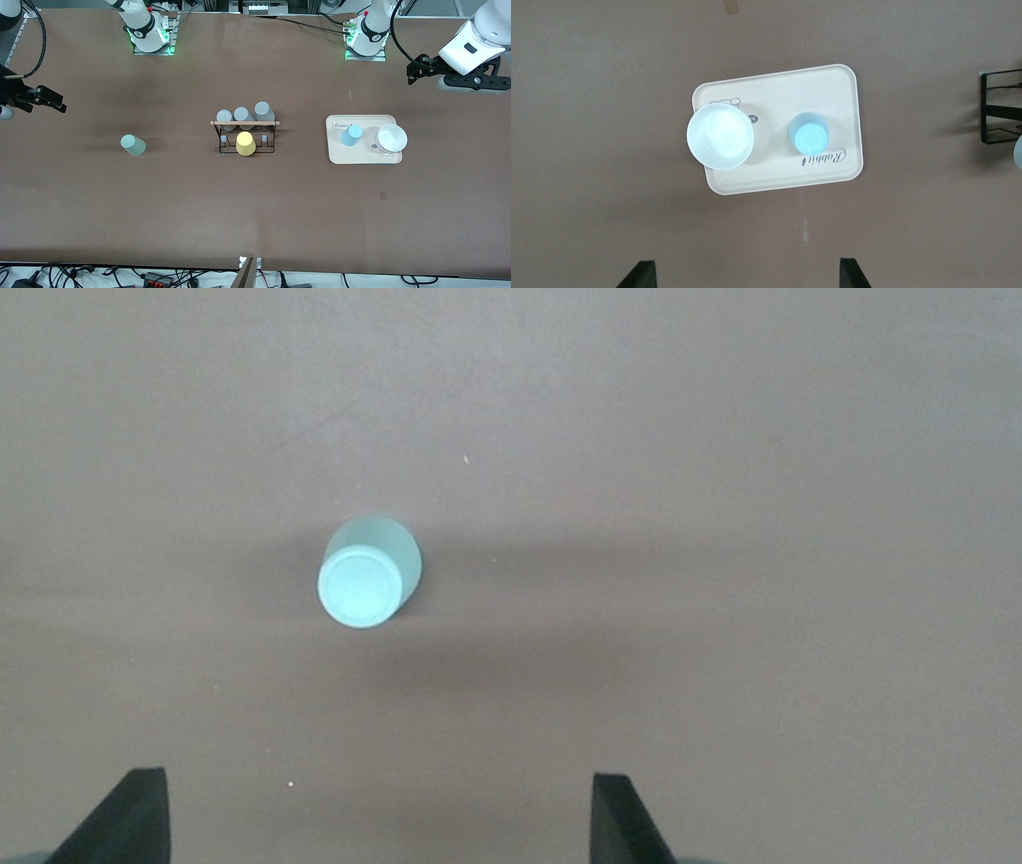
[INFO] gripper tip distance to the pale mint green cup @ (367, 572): 31.1 cm
